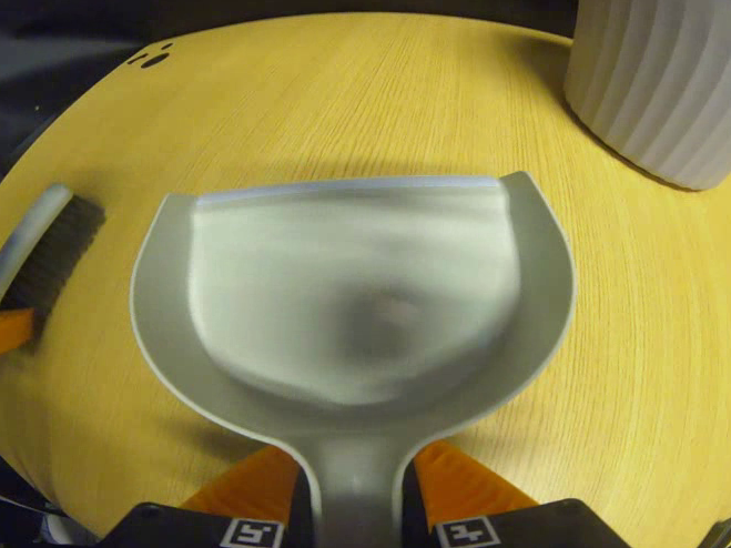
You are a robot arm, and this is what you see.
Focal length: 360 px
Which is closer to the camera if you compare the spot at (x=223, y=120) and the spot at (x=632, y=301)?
spot at (x=632, y=301)
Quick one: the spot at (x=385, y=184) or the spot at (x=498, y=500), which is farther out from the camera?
spot at (x=385, y=184)
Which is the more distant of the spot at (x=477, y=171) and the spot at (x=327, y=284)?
spot at (x=477, y=171)
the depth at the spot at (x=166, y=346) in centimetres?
13.1
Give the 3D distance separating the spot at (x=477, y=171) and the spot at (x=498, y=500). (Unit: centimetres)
21.7
